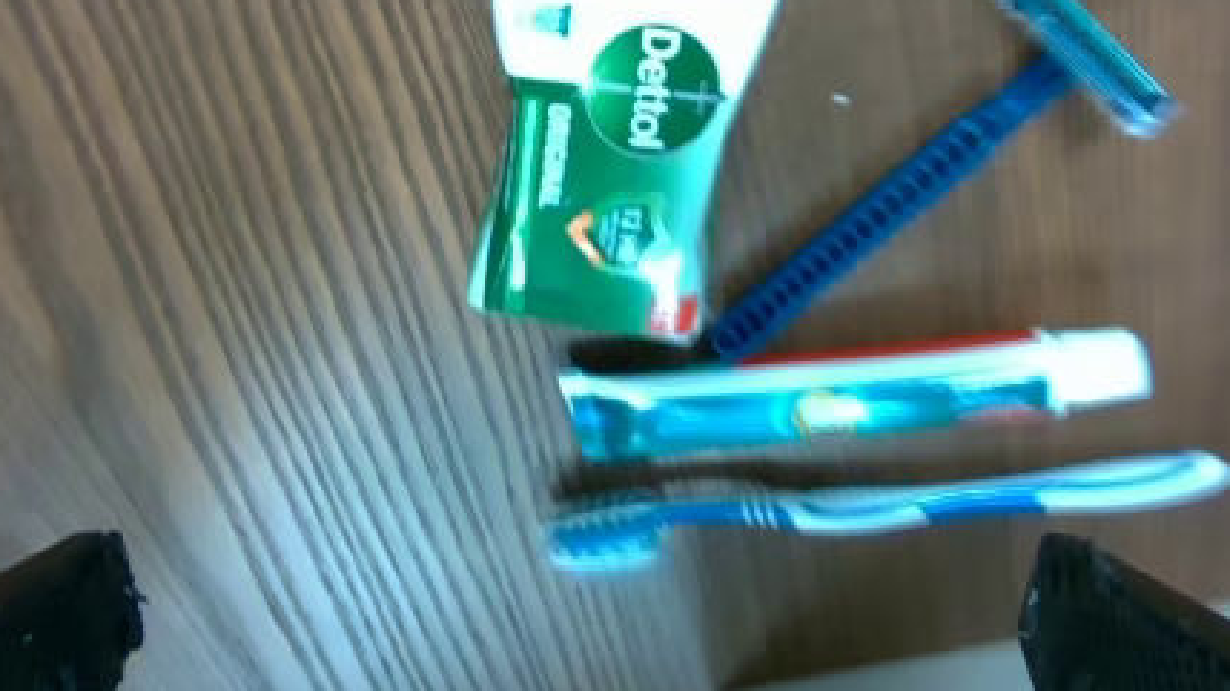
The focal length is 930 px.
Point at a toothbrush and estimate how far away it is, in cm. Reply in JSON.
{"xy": [612, 531], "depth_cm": 27.0}
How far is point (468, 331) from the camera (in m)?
0.26
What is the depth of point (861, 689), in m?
0.30
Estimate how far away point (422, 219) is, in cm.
24.2
